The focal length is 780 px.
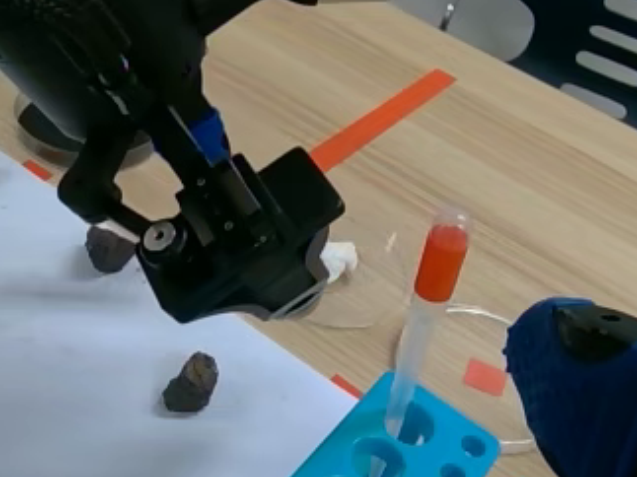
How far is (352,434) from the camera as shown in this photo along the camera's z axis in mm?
272

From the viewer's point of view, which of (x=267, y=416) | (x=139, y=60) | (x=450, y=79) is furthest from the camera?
(x=450, y=79)

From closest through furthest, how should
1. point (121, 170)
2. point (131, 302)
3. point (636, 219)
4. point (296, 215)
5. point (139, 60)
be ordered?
1. point (139, 60)
2. point (296, 215)
3. point (131, 302)
4. point (121, 170)
5. point (636, 219)

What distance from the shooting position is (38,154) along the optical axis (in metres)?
0.453

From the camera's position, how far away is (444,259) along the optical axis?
0.218 meters

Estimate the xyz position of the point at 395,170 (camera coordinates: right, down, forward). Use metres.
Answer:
(0.051, -0.045, 0.525)

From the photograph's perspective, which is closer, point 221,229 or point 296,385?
point 221,229

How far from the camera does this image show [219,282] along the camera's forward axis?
0.807ft

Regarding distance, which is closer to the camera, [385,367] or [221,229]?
[221,229]

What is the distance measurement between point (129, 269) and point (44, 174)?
0.288ft

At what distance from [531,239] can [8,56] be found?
14.53 inches

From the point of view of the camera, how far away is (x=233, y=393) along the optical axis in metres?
0.361

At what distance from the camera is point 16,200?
421 millimetres

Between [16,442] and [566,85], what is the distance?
123.6 cm

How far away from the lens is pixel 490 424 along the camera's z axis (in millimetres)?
383

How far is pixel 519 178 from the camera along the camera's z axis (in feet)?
1.813

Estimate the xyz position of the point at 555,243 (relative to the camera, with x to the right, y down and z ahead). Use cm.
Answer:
(15.3, 0.4, 50.6)

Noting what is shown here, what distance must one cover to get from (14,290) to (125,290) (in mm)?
54

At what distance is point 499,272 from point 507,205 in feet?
0.230

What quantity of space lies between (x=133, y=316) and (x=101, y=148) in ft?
0.495

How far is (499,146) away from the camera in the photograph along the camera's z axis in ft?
1.896

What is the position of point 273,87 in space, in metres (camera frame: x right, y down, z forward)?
(-0.033, -0.108, 0.568)
